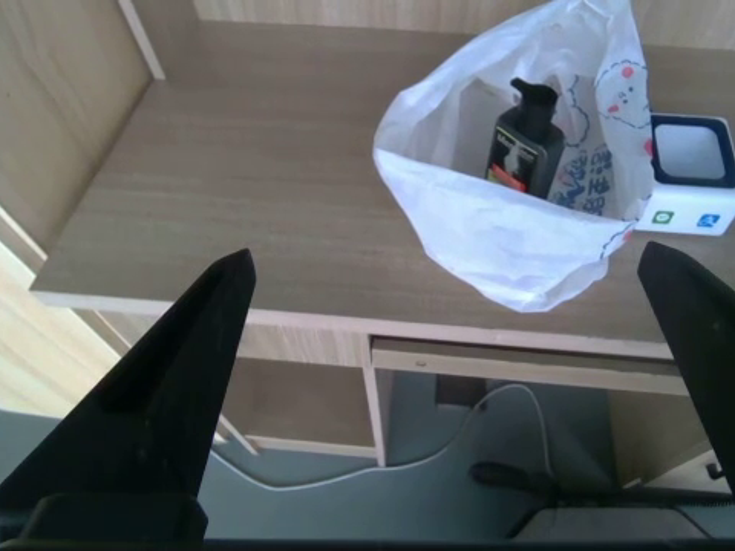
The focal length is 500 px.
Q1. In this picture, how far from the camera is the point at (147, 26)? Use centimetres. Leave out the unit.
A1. 63.2

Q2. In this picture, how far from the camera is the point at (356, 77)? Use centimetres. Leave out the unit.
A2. 67.4

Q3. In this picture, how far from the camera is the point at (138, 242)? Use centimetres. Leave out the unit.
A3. 52.5

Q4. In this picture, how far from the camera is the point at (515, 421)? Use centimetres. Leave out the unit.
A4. 110.5

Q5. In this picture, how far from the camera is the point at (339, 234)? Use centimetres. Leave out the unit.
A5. 52.1

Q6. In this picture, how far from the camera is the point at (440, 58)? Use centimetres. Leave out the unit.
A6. 69.0

